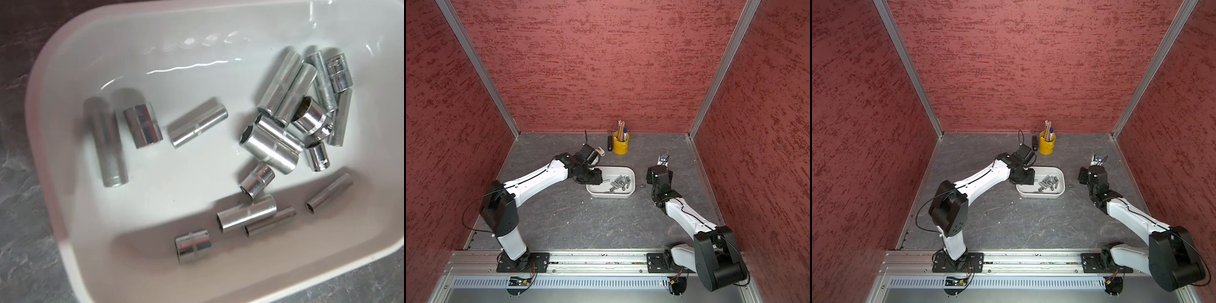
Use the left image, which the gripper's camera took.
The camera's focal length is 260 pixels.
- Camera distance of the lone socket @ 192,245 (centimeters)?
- ~19.1 cm
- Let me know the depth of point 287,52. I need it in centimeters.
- ~21.6 cm
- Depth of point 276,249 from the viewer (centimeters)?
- ~19.9 cm
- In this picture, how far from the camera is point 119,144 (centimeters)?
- ~18.2 cm
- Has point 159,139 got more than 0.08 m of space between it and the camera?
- yes
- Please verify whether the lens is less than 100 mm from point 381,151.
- no
